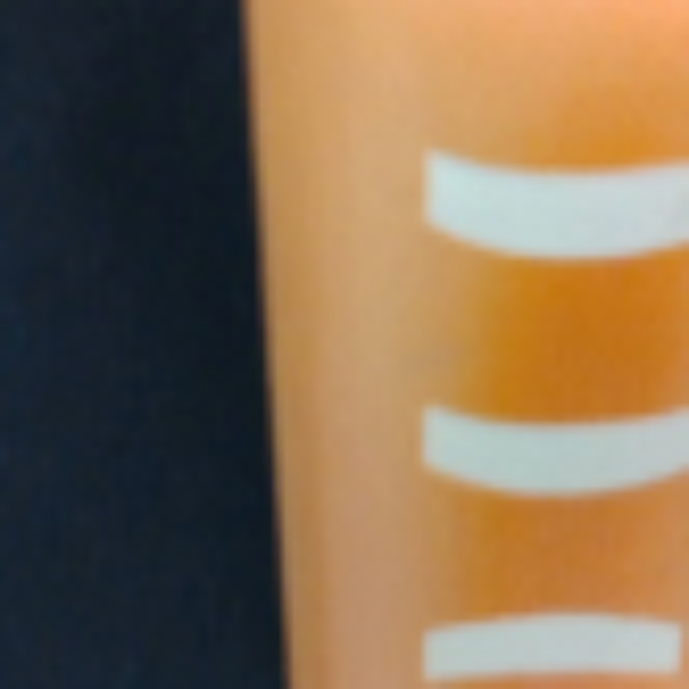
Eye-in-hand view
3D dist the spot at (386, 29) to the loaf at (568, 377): 22 mm
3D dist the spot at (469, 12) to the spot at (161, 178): 41 mm
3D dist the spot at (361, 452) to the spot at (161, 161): 31 mm
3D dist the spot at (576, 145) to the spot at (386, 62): 13 mm
